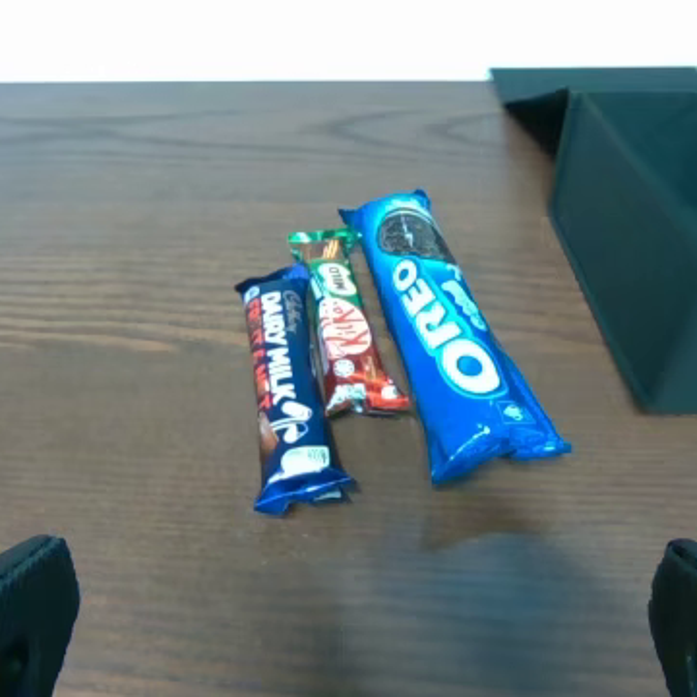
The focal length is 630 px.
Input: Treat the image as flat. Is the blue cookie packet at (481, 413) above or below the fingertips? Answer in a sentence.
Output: The blue cookie packet at (481, 413) appears above the fingertips in the image.
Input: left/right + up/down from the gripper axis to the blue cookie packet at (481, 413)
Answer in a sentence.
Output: In the end effector's frame, pointing the fingers straight at the blue cookie packet at (481, 413) calls for a shift of 50 mm to the right and 62 mm down.
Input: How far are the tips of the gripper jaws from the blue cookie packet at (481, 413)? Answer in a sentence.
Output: The Euclidean distance from the gripper fingertips to the blue cookie packet at (481, 413) is 166 mm.
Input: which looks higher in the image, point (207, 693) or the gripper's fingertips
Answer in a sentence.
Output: In the image, the gripper's fingertips appear higher than point (207, 693).
